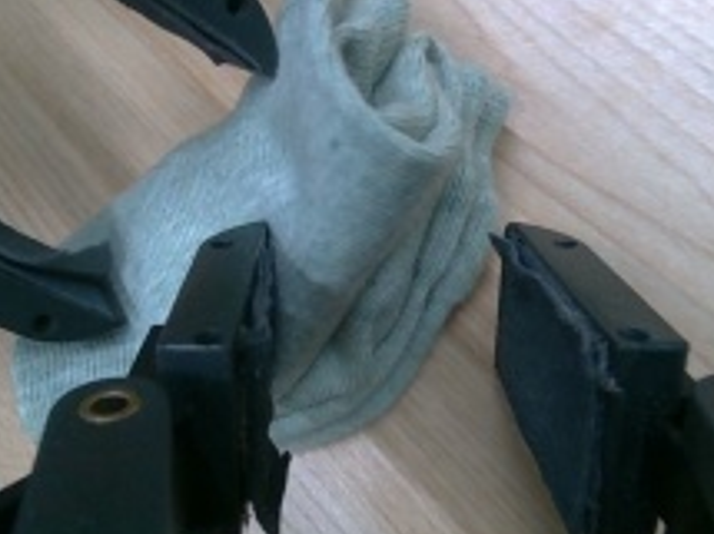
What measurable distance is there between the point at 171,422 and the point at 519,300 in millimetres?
45

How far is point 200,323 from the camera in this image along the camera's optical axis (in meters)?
0.067

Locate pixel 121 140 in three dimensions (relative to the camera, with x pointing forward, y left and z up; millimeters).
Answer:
(147, 49, 26)

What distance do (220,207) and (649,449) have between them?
56 mm

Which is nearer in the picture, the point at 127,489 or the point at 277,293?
the point at 127,489

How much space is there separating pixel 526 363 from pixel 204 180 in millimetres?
47

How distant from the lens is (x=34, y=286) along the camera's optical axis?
0.098 metres

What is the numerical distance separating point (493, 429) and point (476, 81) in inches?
2.17

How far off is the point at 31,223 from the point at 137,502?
0.379 feet

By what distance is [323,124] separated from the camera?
79 mm

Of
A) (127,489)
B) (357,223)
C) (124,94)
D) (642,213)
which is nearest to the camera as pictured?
(127,489)

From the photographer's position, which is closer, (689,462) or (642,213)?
(689,462)

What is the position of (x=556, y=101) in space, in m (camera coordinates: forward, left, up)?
(0.120, -0.033, 0.028)

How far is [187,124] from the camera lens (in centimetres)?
14.3

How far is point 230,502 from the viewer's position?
0.067m

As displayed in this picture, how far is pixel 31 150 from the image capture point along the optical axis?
6.11 inches

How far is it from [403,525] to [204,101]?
8.7cm

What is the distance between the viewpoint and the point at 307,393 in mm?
101

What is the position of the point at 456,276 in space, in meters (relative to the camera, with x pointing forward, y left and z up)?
(0.104, -0.014, -0.001)

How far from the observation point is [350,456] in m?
0.119

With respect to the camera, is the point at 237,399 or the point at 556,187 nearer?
the point at 237,399

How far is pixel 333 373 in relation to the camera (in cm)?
10.0

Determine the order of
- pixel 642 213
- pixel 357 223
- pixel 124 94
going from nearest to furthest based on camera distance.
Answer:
pixel 357 223
pixel 642 213
pixel 124 94
